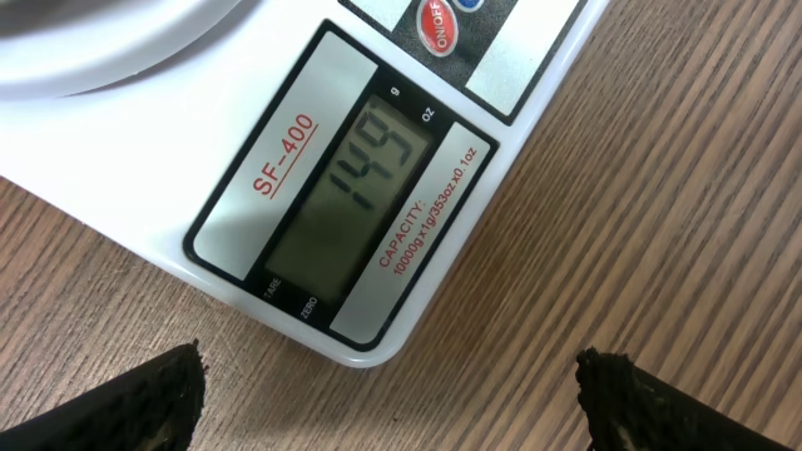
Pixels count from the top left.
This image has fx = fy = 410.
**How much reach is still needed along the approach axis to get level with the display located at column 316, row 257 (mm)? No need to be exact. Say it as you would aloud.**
nineteen millimetres

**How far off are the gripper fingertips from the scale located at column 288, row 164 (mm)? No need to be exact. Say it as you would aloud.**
fifty-six millimetres

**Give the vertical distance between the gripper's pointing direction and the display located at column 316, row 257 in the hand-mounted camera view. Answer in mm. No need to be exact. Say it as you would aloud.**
twenty millimetres up

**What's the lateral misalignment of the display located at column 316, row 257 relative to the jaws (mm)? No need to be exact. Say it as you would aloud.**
twenty-one millimetres left

